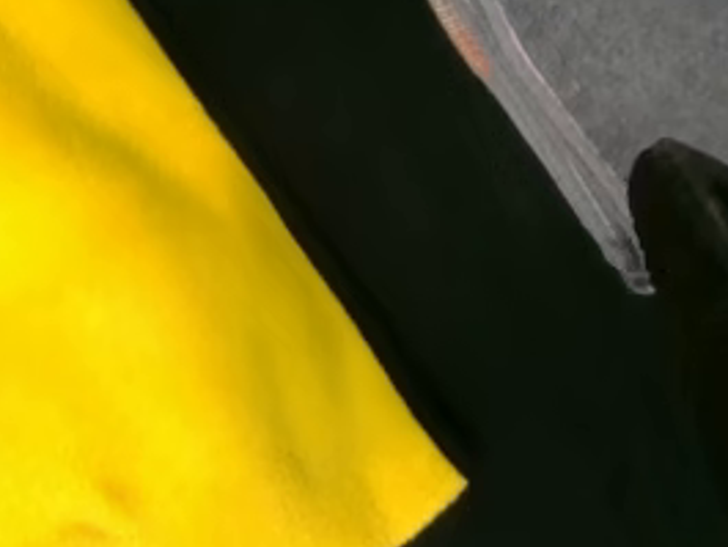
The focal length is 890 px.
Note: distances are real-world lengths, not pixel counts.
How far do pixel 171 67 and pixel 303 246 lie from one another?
6.8 cm

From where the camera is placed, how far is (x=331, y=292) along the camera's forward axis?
0.27 m

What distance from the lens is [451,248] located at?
27.7 centimetres

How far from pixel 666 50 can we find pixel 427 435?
133mm

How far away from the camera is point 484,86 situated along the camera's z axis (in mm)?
276

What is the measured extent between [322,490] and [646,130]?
0.14 m

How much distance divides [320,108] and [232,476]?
115mm

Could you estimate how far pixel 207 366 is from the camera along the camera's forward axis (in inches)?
10.42

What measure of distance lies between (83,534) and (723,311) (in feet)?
0.71

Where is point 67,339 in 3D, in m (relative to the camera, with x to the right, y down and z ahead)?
(-0.089, 0.020, 0.258)

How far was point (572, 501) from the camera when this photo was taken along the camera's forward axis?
0.29 m

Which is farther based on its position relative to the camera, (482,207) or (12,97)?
(482,207)

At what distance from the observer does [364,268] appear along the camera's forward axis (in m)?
0.27

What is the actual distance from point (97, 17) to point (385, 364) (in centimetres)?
13.7

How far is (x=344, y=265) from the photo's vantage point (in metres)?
0.27

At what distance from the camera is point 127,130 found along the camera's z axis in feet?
0.85

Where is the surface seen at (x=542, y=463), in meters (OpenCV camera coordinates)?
(0.052, 0.057, 0.284)

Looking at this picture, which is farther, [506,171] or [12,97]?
[506,171]

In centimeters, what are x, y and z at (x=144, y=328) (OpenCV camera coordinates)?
(-6.6, 1.7, 26.1)

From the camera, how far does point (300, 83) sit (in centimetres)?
26.9
